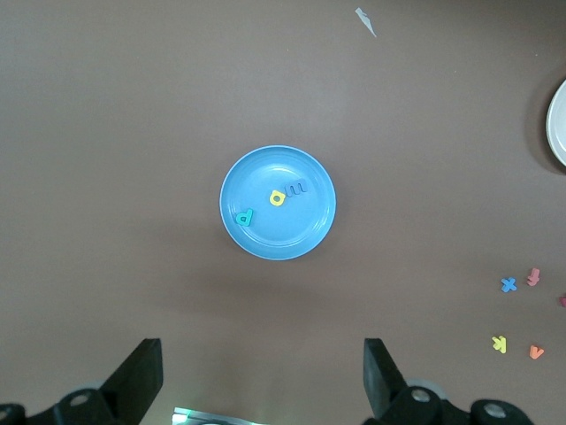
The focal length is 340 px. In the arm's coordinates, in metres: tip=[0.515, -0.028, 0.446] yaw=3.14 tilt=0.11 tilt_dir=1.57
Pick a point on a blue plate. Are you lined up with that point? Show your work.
Blue plate: pixel (279, 225)
Going straight down, the gripper lands at: (279, 201)
Error right in the image ≈ -0.001 m
Error up in the image ≈ -0.043 m
Image right, in the arm's axes = (cos(yaw), sin(yaw)) = (cos(3.14), sin(3.14)) = (-1.000, 0.002)
Image up, in the arm's axes = (-sin(yaw), cos(yaw)) = (-0.002, -1.000)
Move = error right × image right + error up × image up = -0.001 × (-1.000, 0.002) + (-0.043) × (-0.002, -1.000) = (0.001, 0.043) m
Target = tip + move = (0.515, -0.028) + (0.001, 0.043) = (0.516, 0.015) m
Length of the move = √(0.001² + 0.043²) = 0.043 m
Lined up (within 0.02 m)? 0.043 ≥ 0.02, so no
